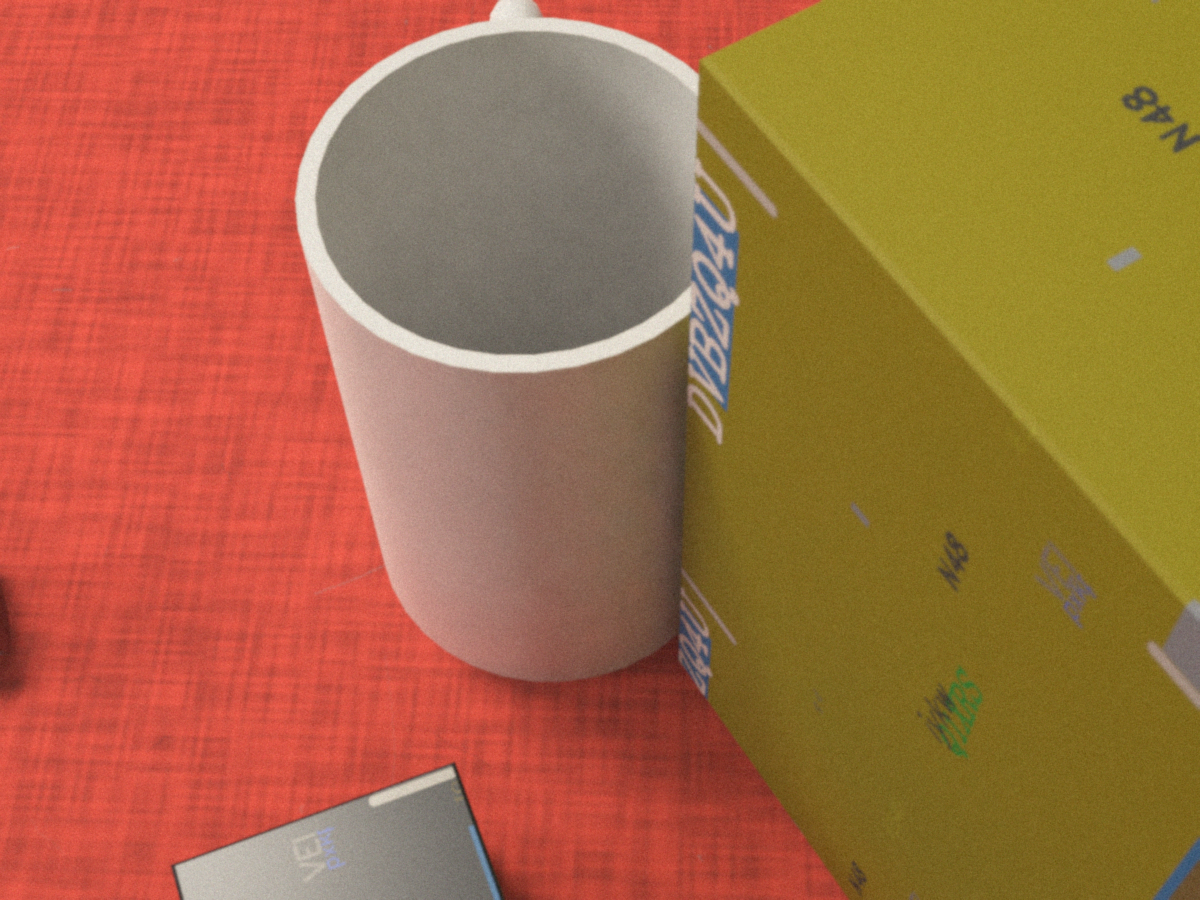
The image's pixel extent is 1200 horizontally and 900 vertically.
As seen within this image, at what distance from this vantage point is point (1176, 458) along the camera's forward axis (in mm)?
185

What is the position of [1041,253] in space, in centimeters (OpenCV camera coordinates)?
(4.8, -2.2, 19.9)

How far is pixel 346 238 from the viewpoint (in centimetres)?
30.8

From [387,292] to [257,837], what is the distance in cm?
10.1

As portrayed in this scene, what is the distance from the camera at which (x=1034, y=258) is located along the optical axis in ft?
0.653

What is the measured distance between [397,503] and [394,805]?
0.171 ft

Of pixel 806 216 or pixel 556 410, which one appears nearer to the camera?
pixel 806 216

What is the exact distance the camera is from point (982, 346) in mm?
193

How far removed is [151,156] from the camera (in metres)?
0.431

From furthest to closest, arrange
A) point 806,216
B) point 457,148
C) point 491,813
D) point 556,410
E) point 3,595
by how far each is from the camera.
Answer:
1. point 3,595
2. point 491,813
3. point 457,148
4. point 556,410
5. point 806,216

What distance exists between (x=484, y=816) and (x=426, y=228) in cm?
11.1

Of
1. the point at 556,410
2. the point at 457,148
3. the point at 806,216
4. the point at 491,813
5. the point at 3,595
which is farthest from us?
the point at 3,595

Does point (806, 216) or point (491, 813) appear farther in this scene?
point (491, 813)

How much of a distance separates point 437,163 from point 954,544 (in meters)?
0.140

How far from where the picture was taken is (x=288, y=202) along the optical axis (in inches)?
16.64

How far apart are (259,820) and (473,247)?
116 millimetres

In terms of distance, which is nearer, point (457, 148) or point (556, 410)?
point (556, 410)

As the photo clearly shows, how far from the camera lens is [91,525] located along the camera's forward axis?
14.89 inches

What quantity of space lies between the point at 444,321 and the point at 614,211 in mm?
44

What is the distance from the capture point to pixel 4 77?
445 mm

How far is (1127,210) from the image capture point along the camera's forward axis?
0.663 ft

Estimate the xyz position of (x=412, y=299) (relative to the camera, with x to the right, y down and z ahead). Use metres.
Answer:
(-0.036, -0.029, 0.345)

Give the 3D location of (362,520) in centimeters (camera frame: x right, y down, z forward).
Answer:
(-4.9, 1.5, 37.7)
